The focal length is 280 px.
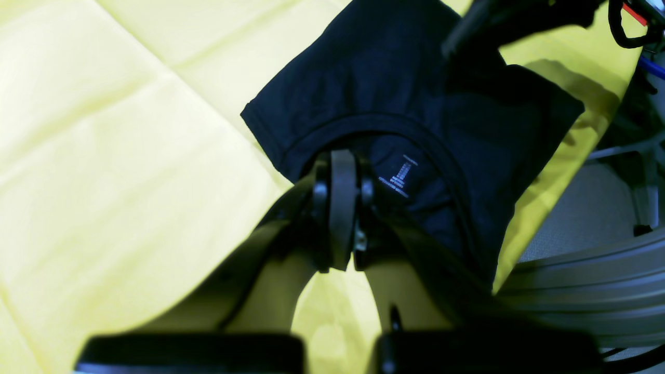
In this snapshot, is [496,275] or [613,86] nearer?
[496,275]

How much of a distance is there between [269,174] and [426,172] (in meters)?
0.15

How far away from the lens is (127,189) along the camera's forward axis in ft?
0.81

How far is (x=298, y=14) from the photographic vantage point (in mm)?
354

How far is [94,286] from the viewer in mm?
216

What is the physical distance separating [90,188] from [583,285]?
444mm

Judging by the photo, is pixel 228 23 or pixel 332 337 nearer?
pixel 332 337

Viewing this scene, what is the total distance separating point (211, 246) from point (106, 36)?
0.904 ft

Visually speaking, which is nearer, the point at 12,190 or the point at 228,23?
the point at 12,190

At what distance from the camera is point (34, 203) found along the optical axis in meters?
0.23

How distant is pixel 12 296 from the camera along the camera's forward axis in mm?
208

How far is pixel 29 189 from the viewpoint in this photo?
238 millimetres

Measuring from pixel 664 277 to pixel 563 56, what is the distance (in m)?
0.31

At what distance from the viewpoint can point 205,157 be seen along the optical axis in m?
0.27

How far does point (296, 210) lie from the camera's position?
89 millimetres

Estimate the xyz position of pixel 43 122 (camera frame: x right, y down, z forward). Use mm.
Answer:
(-280, -64, 263)

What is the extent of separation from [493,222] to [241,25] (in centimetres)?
34.8

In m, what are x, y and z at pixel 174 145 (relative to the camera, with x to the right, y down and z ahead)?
(-0.155, -0.043, 0.267)

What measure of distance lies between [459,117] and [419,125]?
1.72 inches

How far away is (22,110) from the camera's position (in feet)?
0.87

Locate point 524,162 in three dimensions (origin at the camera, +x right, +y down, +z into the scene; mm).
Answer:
(180, -27, 271)
